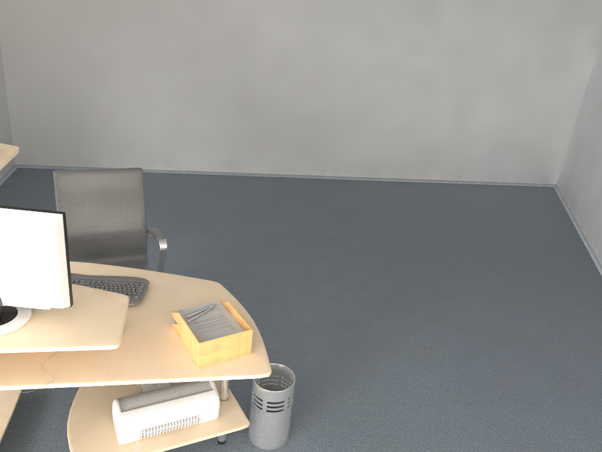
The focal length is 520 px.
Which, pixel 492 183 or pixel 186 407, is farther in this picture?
pixel 492 183

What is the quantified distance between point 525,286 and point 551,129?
3412 millimetres

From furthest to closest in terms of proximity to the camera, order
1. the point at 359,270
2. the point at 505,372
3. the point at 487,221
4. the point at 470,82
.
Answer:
the point at 470,82, the point at 487,221, the point at 359,270, the point at 505,372

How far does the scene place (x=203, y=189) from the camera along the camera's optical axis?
585 cm

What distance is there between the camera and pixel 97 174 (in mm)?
2991

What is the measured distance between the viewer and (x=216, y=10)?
18.5 ft

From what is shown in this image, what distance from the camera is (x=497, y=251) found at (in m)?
5.10

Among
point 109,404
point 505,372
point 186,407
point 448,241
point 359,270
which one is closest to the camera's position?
point 186,407

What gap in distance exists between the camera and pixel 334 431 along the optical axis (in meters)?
2.75

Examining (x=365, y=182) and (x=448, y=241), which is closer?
(x=448, y=241)

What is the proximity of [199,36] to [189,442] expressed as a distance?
463cm

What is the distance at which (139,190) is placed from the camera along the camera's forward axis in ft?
10.2

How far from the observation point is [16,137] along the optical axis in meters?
5.78

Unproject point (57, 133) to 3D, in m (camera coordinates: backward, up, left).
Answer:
(-5.85, 1.04, 2.73)

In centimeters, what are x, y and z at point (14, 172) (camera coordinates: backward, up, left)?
(-574, 59, 315)

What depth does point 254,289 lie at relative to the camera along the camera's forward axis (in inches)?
157

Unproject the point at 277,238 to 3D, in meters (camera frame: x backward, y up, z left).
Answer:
(-4.86, -0.12, 0.22)

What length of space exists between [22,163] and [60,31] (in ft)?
5.08

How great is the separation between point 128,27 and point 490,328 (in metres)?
4.64

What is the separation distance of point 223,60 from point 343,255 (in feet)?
8.94

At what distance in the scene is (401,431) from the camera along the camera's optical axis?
2799 millimetres

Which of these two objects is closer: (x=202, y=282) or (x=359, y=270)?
(x=202, y=282)

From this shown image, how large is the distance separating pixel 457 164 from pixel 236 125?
2.98 m
